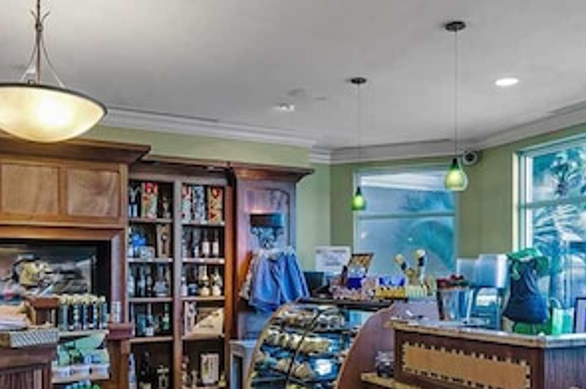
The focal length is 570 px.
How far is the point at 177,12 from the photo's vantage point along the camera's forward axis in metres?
3.56

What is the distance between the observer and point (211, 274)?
19.8ft

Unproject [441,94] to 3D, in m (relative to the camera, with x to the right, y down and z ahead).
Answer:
(1.31, -0.87, 5.29)

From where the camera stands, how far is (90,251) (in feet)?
16.9

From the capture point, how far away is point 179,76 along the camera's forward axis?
4.70 metres

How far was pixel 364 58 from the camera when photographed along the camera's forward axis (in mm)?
4404

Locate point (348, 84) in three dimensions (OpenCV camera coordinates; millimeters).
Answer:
(458, -910, 4994)

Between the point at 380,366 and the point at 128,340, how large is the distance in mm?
2214

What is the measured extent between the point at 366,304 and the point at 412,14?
6.07 ft

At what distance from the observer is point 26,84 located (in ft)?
8.89

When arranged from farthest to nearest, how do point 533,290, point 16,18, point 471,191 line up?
point 471,191
point 16,18
point 533,290

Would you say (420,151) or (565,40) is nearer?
(565,40)

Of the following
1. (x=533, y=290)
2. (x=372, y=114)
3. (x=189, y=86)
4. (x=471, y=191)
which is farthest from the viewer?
(x=471, y=191)

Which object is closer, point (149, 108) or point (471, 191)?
point (149, 108)

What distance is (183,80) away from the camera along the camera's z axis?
15.8 ft

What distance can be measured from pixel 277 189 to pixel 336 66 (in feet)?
6.69

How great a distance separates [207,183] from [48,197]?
168 cm

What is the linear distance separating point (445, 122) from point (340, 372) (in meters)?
3.54

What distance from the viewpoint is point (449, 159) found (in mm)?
7026

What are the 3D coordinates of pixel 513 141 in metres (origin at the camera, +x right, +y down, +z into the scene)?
(2.41, -0.55, 6.52)

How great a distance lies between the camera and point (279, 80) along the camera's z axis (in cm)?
484

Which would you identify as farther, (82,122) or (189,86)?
(189,86)

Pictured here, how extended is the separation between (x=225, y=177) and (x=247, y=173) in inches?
9.4
